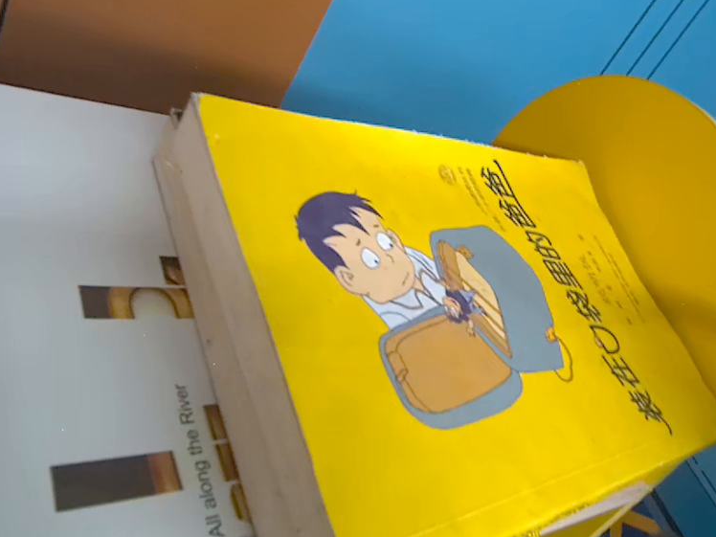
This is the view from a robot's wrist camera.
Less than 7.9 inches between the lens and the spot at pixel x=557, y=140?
nope
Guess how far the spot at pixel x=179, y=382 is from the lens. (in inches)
7.4 inches
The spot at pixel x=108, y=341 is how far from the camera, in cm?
18.7 centimetres
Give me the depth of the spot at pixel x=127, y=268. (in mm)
206 millimetres
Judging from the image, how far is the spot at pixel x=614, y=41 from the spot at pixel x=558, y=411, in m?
0.533 metres
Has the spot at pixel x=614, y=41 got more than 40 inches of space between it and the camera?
nope
